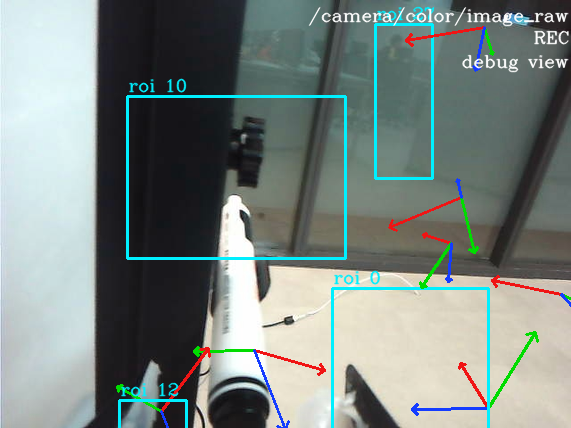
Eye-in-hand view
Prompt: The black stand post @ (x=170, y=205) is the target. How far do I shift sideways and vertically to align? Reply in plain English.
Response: Relative to where the gripper currently aims, the black stand post @ (x=170, y=205) lies 2.6 cm left and 2.4 cm up.

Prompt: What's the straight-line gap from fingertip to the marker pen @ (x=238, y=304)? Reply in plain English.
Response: The gap between the jaw tips and the marker pen @ (x=238, y=304) is about 3.0 cm.

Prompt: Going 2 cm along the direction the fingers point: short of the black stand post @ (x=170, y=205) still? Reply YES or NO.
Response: YES

